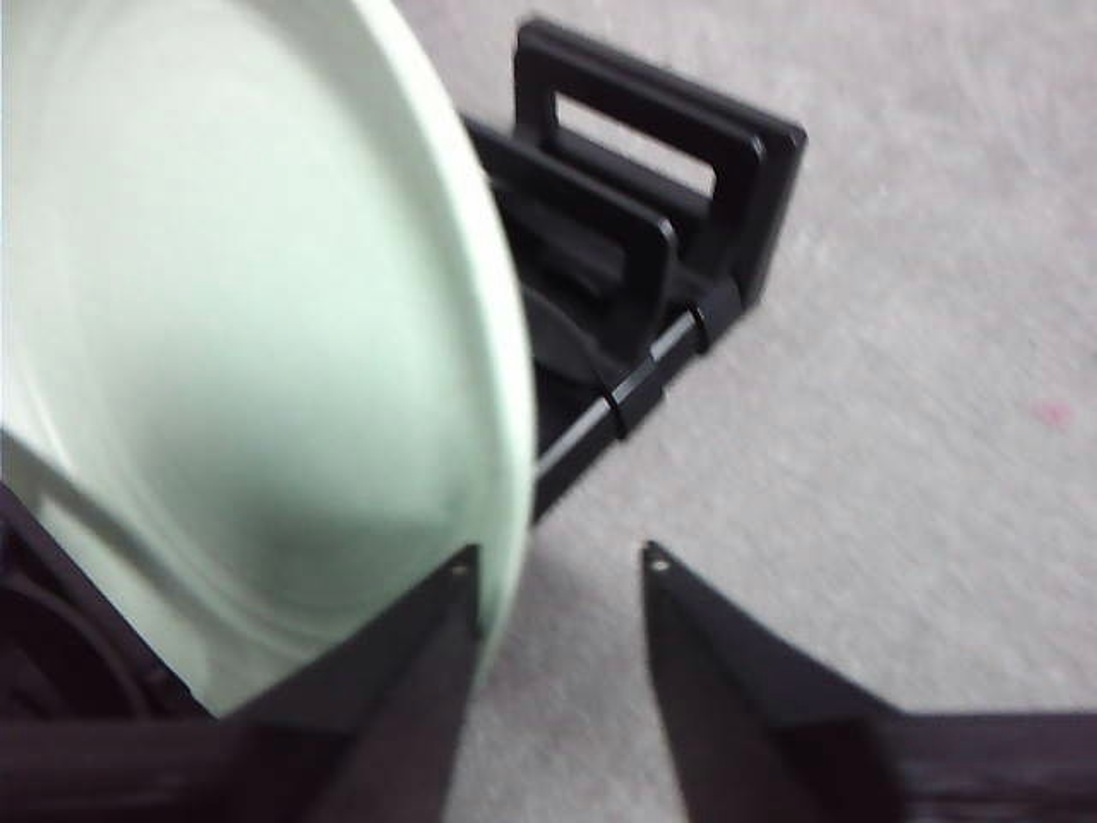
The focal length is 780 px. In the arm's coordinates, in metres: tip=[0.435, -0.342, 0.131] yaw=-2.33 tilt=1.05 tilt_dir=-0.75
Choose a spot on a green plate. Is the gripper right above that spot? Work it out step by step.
Green plate: pixel (268, 386)
Going straight down, the gripper lands at: (575, 760)
Error right in the image ~ -0.060 m
Error up in the image ~ 0.043 m
Image right, in the arm's axes = (cos(yaw), sin(yaw)) = (cos(-2.33), sin(-2.33)) = (-0.688, -0.725)
Image up, in the arm's axes = (-sin(yaw), cos(yaw)) = (0.725, -0.688)
Move = error right * image right + error up * image up = -0.060 * (-0.688, -0.725) + 0.043 * (0.725, -0.688) = (0.072, 0.014) m
Target = tip + move = (0.435, -0.342) + (0.072, 0.014) = (0.507, -0.328) m
Length of the move = sqrt(0.072**2 + 0.014**2) = 0.073 m
Lined up (within 0.02 m)? 0.073 >= 0.02, so no
